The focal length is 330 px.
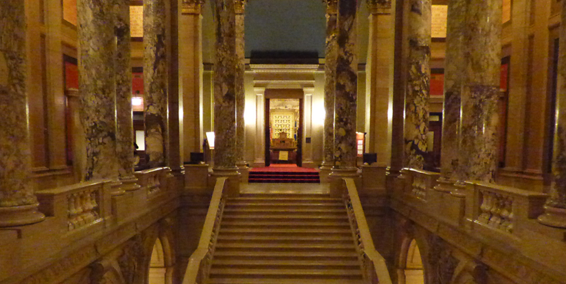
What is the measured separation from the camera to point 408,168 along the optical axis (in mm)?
7572

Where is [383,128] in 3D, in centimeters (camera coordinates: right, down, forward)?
(374, -51, 1241)

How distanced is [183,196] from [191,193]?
21cm

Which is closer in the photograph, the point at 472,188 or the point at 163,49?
the point at 472,188

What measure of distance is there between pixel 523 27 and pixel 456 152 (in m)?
7.20

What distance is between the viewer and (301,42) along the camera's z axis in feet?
55.8

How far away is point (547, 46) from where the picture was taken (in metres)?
9.77

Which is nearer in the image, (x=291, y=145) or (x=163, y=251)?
(x=163, y=251)

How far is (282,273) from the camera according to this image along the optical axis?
6418 millimetres

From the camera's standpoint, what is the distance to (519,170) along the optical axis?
1048 cm

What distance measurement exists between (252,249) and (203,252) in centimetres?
118

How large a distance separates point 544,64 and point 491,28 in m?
6.19

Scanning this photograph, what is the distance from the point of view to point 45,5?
1024 cm

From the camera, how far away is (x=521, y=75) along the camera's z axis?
1049 centimetres

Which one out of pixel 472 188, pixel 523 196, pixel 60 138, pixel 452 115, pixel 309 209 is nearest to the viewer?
pixel 523 196

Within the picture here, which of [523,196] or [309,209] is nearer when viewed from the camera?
[523,196]

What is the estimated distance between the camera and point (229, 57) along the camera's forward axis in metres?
8.95

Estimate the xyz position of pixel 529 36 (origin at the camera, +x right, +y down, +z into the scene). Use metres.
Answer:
(7.64, -3.27, 10.37)

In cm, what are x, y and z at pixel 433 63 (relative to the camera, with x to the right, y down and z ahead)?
(654, -340, 1448)

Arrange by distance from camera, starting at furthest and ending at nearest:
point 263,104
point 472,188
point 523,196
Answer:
point 263,104 > point 472,188 > point 523,196

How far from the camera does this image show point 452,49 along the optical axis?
624cm

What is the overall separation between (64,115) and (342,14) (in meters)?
9.55

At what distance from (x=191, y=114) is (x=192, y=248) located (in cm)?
557
